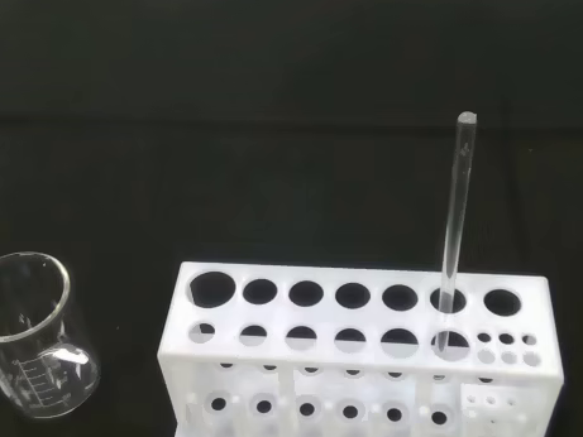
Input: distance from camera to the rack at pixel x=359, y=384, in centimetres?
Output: 51.9 cm.
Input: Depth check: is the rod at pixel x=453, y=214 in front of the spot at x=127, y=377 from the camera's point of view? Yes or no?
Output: Yes.
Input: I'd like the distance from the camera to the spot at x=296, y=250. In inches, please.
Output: 24.2 in.
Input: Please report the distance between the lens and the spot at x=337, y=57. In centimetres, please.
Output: 79.2 cm.
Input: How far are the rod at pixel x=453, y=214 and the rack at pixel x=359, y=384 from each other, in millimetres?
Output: 183 mm.
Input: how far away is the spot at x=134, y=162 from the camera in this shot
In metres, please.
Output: 0.698 m.
